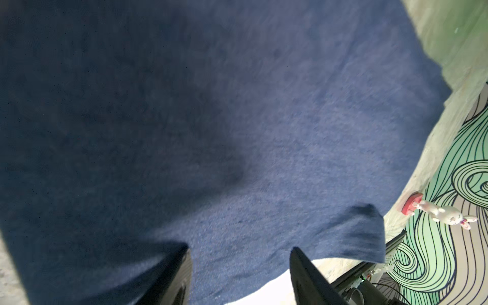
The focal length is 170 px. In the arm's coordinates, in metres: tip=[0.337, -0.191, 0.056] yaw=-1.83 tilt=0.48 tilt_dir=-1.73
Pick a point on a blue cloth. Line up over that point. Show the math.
Blue cloth: pixel (229, 127)
Where the gripper would land: (227, 235)
Offset right in the image ~ 0.003 m
Offset up in the image ~ 0.064 m
Image right, in the arm's axes = (cos(yaw), sin(yaw)) = (cos(-1.83), sin(-1.83)) = (-0.256, -0.967)
Image up, in the arm's axes = (-sin(yaw), cos(yaw)) = (0.967, -0.256)
Move = offset right * image right + offset up * image up = 0.003 * (-0.256, -0.967) + 0.064 * (0.967, -0.256) = (0.061, -0.019) m
Target = tip + move = (0.337, -0.191) + (0.061, -0.019) = (0.398, -0.210) m
Length of the move = sqrt(0.061**2 + (-0.019)**2) = 0.064 m
Lined up to begin with (within 0.02 m)? 0.064 >= 0.02, so no
